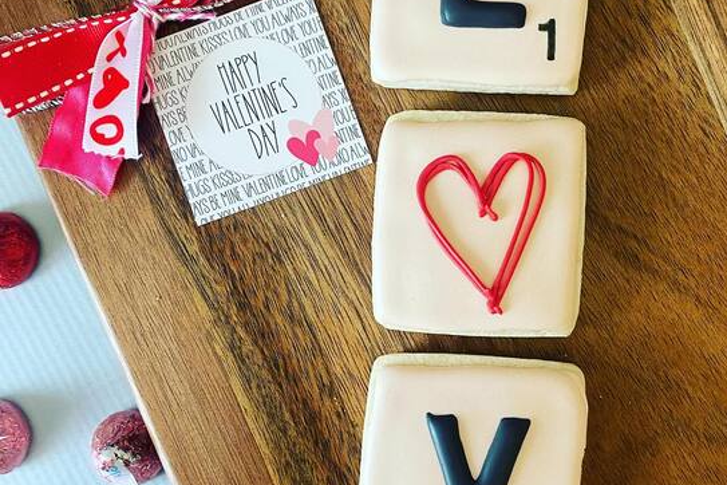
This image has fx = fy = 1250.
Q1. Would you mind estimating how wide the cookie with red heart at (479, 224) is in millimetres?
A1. ~59 millimeters

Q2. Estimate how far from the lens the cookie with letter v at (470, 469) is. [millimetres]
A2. ~333 millimeters

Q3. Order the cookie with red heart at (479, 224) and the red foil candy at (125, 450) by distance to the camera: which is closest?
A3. the cookie with red heart

